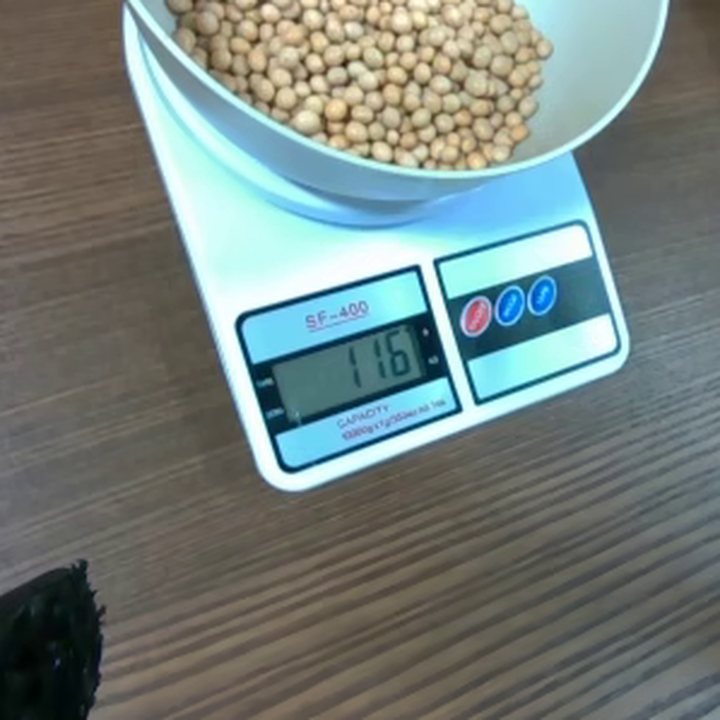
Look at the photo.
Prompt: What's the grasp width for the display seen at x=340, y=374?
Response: 20 millimetres

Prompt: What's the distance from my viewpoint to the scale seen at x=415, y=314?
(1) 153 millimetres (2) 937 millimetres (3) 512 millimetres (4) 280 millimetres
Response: 4

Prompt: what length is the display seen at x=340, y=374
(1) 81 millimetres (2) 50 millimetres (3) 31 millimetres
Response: 2

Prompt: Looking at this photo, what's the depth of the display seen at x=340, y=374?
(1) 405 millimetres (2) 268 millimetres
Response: 2

